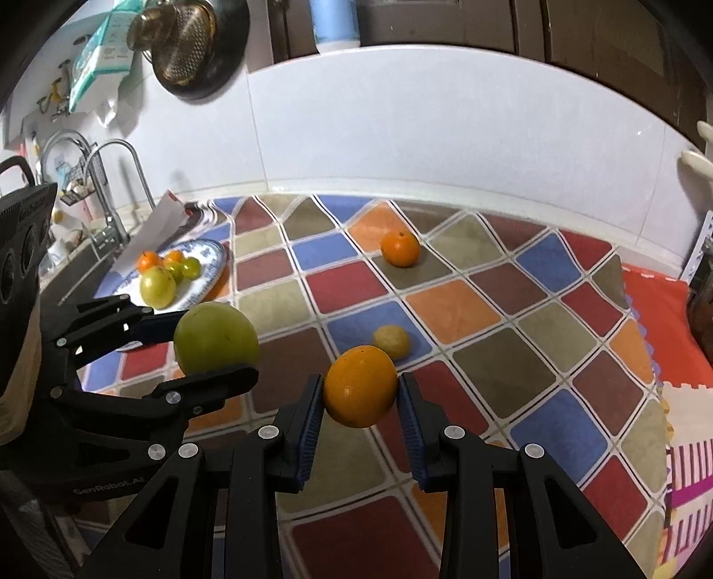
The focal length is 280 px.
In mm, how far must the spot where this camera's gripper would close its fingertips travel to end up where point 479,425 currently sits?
96

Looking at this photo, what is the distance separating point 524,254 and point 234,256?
0.372 m

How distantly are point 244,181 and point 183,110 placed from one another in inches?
8.07

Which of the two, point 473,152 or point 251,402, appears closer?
point 251,402

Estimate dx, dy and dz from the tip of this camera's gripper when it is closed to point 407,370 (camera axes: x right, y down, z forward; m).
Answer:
(0.034, 0.011, 0.070)

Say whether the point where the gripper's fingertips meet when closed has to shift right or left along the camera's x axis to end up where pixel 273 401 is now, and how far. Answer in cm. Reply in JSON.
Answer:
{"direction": "left", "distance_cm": 6.5}

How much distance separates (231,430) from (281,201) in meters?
0.327

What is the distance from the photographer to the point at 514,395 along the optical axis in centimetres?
17.3

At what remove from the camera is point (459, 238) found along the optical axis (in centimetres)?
30.8

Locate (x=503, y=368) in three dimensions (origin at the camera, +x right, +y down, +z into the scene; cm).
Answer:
(11.2, 4.8, 19.1)

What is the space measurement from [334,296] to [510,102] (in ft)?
0.991

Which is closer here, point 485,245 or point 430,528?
point 430,528

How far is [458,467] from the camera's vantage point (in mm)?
61

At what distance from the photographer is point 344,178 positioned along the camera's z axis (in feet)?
1.174

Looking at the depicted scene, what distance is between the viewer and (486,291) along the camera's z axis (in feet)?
0.842

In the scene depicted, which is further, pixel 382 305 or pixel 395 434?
pixel 382 305

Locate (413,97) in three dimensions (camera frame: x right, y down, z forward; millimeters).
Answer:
(62, -247, 251)

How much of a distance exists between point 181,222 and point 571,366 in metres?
0.641

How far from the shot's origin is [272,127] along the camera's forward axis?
0.328m

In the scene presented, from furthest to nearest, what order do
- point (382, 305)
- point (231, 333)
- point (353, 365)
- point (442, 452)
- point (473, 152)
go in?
point (473, 152) > point (382, 305) > point (231, 333) > point (353, 365) > point (442, 452)

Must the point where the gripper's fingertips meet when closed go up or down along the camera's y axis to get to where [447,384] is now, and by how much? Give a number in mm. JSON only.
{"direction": "down", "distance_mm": 20}

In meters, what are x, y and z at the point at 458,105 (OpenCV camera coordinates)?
(0.113, -0.233, 0.241)

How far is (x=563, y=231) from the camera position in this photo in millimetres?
266

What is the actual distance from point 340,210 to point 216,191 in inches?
10.76

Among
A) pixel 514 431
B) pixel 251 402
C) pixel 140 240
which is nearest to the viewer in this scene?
pixel 514 431

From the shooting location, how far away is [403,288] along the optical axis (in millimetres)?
268

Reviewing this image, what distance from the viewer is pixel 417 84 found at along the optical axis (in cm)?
23.7
